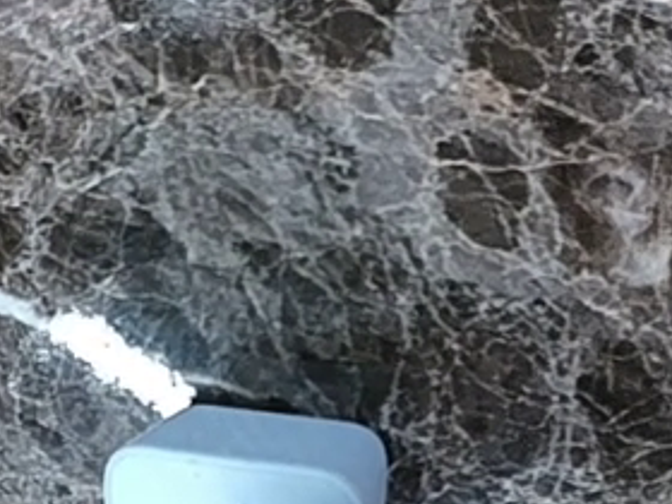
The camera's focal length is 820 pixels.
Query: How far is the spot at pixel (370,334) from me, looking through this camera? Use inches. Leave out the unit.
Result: 5.5
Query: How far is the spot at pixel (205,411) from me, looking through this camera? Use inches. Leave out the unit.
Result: 5.4
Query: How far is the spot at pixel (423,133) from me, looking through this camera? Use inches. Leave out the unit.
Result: 5.3
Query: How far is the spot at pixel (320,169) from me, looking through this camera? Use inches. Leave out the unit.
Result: 5.4
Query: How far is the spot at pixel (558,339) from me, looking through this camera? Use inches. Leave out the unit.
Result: 5.2
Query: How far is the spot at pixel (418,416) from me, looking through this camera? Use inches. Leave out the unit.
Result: 5.5
